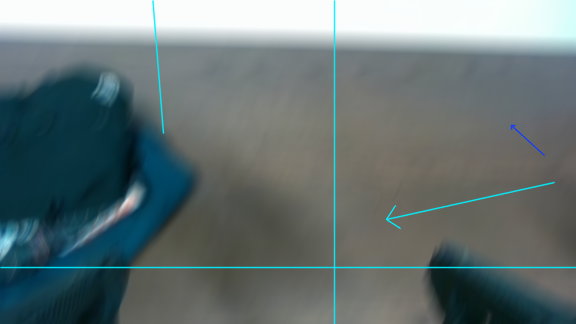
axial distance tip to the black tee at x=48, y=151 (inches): 7.8
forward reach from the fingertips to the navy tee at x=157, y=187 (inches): 9.2
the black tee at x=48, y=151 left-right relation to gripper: left
